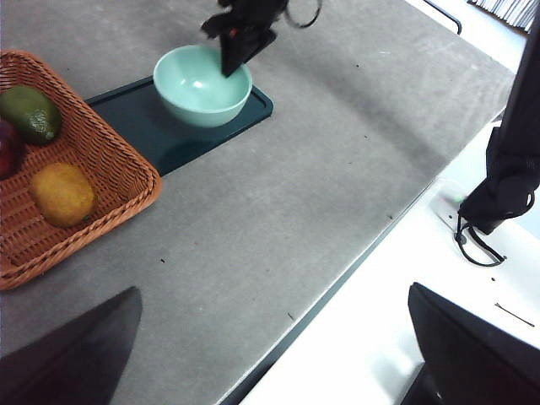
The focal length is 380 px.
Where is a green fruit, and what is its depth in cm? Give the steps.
Pixel: (35, 116)
Edge pixels: (8, 90), (54, 137)
Size in pixels = √((54 − 8)² + (137 − 90)²) = 66 px
Real size ≈ 7.4 cm
Distance from the camera = focal length × real size ÷ size in pixels = 380 × 7.4 ÷ 66 = 42.6 cm
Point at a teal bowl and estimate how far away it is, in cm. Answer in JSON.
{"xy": [203, 97], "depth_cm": 55.4}
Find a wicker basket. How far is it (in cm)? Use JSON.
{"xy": [126, 183], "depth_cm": 44.4}
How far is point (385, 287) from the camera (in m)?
0.479
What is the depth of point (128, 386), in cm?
35.7
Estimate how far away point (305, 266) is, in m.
0.473
